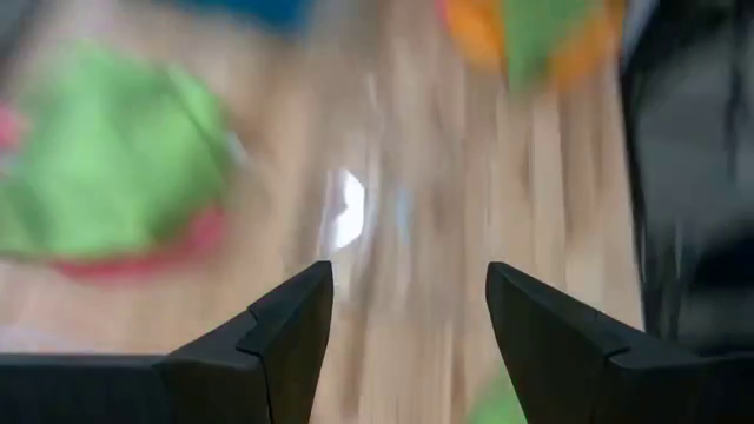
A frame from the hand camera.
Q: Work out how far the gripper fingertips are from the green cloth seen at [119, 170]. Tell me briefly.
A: The distance separating the green cloth seen at [119, 170] from the fingertips is 321 mm.
